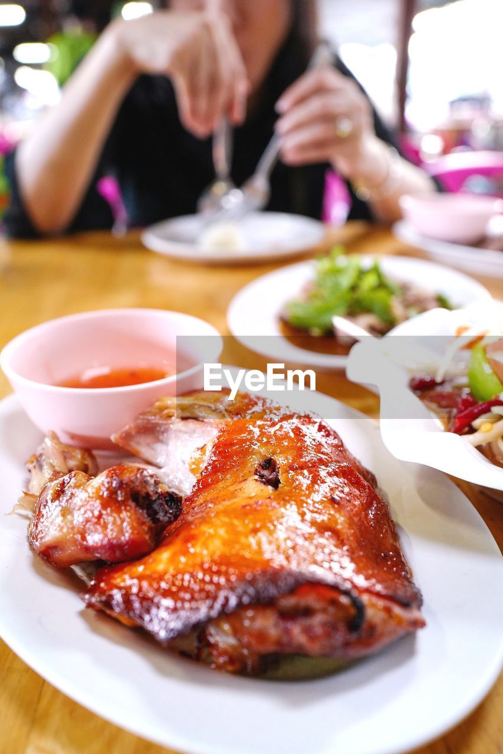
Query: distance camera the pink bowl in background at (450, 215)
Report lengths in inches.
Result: 25.3in
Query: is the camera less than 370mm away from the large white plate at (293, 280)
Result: no
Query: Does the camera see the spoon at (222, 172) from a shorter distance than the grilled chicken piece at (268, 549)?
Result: no
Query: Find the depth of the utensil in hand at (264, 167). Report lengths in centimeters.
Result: 72.3cm
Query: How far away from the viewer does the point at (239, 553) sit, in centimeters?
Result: 27.9cm
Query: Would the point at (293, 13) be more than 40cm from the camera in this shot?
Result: yes
